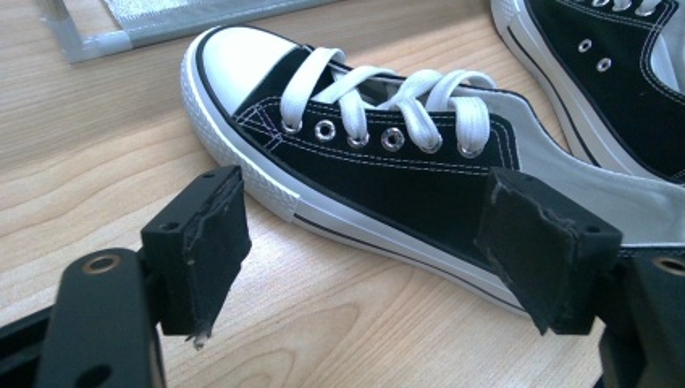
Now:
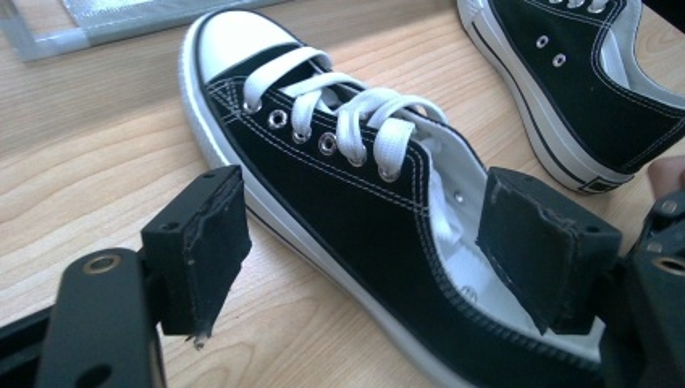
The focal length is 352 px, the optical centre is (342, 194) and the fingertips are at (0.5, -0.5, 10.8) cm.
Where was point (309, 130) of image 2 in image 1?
[366, 132]
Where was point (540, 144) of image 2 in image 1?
[580, 149]
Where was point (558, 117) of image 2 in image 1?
[602, 123]
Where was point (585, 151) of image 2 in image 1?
[632, 158]
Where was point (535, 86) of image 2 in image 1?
[576, 91]
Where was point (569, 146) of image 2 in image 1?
[614, 152]
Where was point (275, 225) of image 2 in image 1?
[335, 226]
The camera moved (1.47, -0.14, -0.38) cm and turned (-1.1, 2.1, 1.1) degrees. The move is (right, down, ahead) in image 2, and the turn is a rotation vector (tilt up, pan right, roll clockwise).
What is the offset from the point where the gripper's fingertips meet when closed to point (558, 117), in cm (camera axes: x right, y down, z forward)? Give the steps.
In image 1: (602, 123)
Lens distortion: small
With the camera's turn undone = (602, 123) rotated by (1.1, -2.1, -1.1) degrees = (582, 113)
Shift in x = 582 - 558 = 24 px
Pixels from centre = 582 - 342 = 240 px
Depth = (focal length * move right - pixels from centre * move ahead) / shift = (352 * 1.47 - 240 * (-0.38)) / 24 = (517.44 - (-91.2)) / 24 = 608.64 / 24 = 25.4 cm
Right of the camera = (x - centre x) * depth / focal length = (558 - 342) * 25.4 / 352 = 15.6 cm
Down from the camera = (y - centre y) * depth / focal length = (117 - 194) * 25.4 / 352 = -5.6 cm
Offset = (right, down, depth) - fingertips = (15.6, -5.6, 25.4) - (0.5, -0.5, 10.8) = (15.1, -5.1, 14.6) cm
Between the fingers? no
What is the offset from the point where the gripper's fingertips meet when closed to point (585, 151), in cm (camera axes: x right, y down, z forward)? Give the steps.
In image 1: (632, 158)
Lens distortion: small
With the camera's turn undone = (632, 158) rotated by (1.1, -2.1, -1.1) degrees = (611, 147)
Shift in x = 611 - 585 = 26 px
Pixels from centre = 611 - 342 = 269 px
Depth = (focal length * move right - pixels from centre * move ahead) / shift = (352 * 1.47 - 269 * (-0.38)) / 26 = (517.44 - (-102.22)) / 26 = 619.66 / 26 = 23.8 cm
Right of the camera: about 16.6 cm
Down from the camera: about -2.9 cm
Offset = (right, down, depth) - fingertips = (16.6, -2.9, 23.8) - (0.5, -0.5, 10.8) = (16.1, -2.4, 13.0) cm
Between the fingers? no
